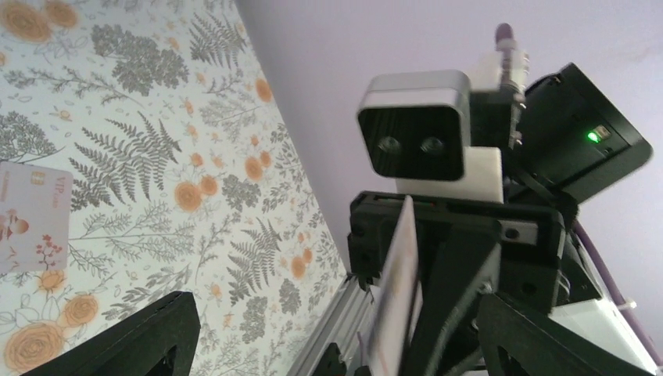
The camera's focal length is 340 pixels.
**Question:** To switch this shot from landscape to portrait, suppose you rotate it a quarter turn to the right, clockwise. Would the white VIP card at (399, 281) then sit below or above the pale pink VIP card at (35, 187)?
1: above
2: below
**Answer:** 2

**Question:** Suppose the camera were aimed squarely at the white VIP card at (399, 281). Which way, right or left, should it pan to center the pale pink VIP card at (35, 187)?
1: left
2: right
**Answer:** 1

